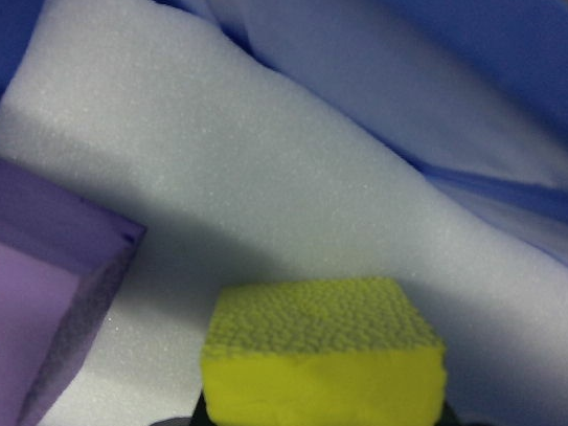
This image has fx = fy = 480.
Relative to the camera, point column 249, row 88 sits at a depth of 160 mm.
Relative to the camera, point column 520, row 216 sits at a depth of 120 mm.
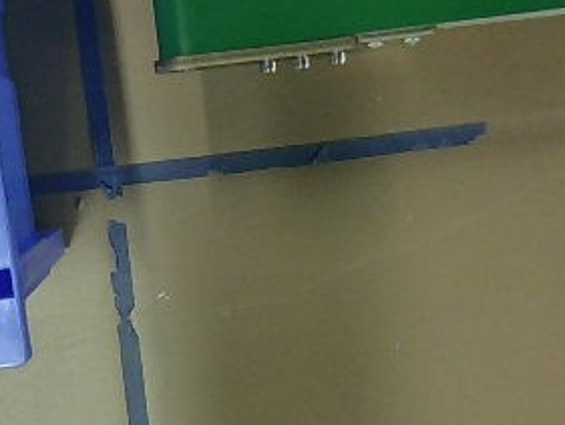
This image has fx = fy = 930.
Relative to the camera, point column 459, row 137 sits at a depth of 465 mm.
Relative to the camera, point column 397, row 421 sits at a depth of 474 mm.
